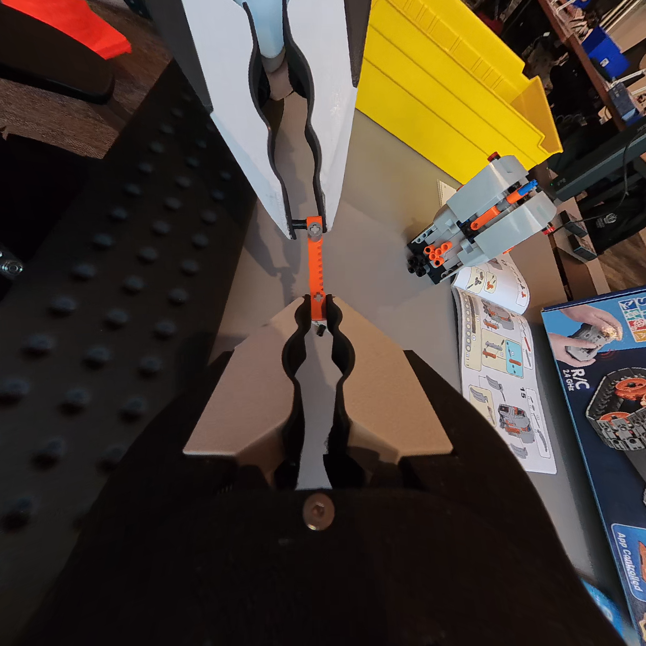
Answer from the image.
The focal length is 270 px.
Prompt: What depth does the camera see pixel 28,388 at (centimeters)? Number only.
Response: 12.2

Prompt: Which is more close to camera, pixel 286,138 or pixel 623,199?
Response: pixel 286,138

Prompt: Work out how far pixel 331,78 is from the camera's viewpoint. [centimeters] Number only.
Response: 12.1

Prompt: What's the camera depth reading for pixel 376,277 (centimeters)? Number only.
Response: 27.1

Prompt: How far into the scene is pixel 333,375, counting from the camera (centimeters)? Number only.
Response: 21.3

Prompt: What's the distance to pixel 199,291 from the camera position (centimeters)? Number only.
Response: 16.9

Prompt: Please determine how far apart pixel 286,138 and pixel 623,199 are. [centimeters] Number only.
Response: 282.3

